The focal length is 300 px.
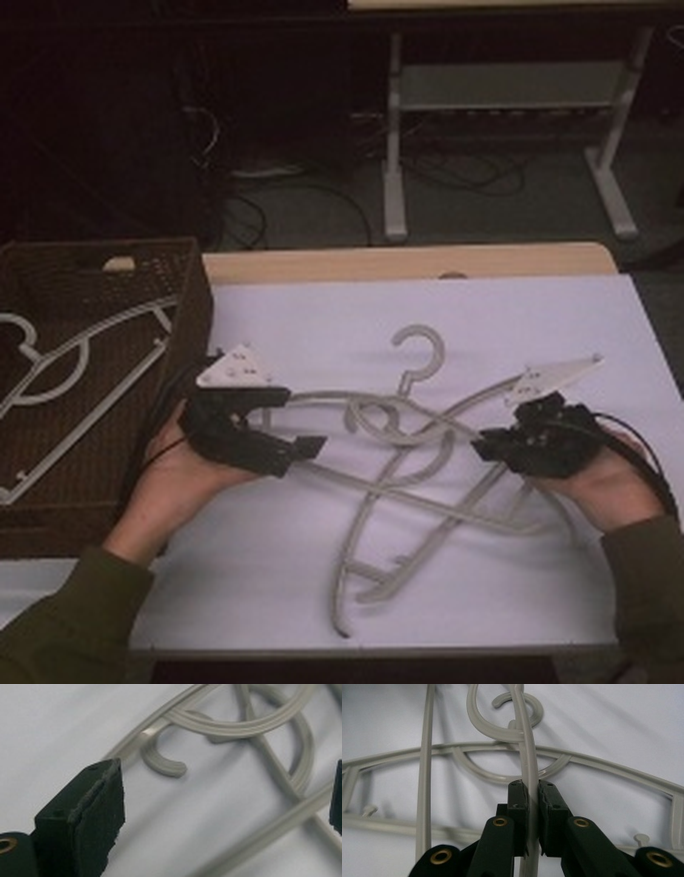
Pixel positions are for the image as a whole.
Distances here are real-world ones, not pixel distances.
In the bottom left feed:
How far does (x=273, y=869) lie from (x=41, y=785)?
0.17 m

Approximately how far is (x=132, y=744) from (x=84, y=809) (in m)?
0.17

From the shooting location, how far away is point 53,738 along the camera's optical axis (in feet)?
0.80

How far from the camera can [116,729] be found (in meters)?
0.25

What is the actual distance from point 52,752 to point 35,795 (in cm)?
3.7

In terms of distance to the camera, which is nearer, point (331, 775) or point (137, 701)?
point (331, 775)

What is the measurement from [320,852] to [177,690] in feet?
0.58

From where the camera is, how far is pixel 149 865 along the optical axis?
0.19 m

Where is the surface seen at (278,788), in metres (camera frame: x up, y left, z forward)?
(-0.006, -0.079, 0.215)

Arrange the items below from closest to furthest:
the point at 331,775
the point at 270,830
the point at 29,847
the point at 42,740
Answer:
the point at 29,847 → the point at 270,830 → the point at 331,775 → the point at 42,740

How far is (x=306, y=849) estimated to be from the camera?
0.19 meters

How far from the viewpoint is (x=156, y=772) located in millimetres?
225

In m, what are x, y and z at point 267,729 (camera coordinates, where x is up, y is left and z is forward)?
(0.041, -0.078, 0.234)

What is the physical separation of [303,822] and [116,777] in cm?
14.7

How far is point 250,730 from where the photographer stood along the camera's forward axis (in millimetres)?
232

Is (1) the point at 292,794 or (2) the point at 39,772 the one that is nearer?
(1) the point at 292,794

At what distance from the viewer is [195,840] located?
0.20 m

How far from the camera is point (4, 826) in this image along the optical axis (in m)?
0.21

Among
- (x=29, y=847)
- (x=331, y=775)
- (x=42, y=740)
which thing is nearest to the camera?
(x=29, y=847)

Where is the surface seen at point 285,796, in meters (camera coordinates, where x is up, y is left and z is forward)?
(-0.012, -0.082, 0.211)

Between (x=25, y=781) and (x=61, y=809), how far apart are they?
0.557ft

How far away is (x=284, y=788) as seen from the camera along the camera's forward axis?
209 millimetres
